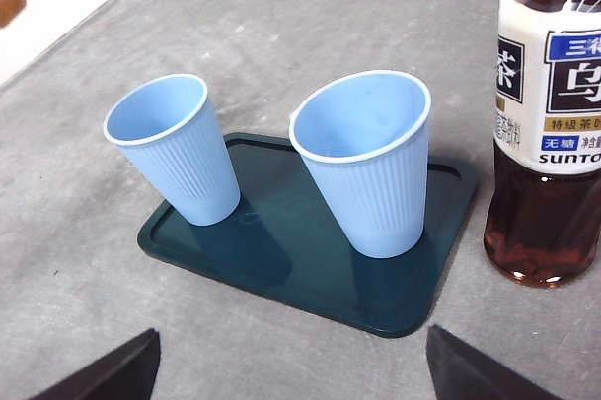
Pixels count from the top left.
Is the bottle at [543, 227] left or right of the gripper, and by how much? (in centimeters) Tell me briefly.
=> Just about 13.5 cm to the right.
What's the image-vertical offset of the blue cup at [185, 143] from the gripper's line in the wrist camera? (in centimeters) Answer in a sentence.
=> You need 1.7 cm up.
I need to line up with the tray at [281, 248]. How far sideways? (in centimeters) Answer in a sentence.
=> I'd say 1.0 cm to the left.
can u tell if the blue cup at [185, 143] is left or right of gripper
Tell me briefly.
=> Left!
What is the depth gap between the gripper fingertips and the tray at [281, 248], along the approach direction only? (in centimeters) Tell me briefly.
=> 22.8 cm from the fingertips.
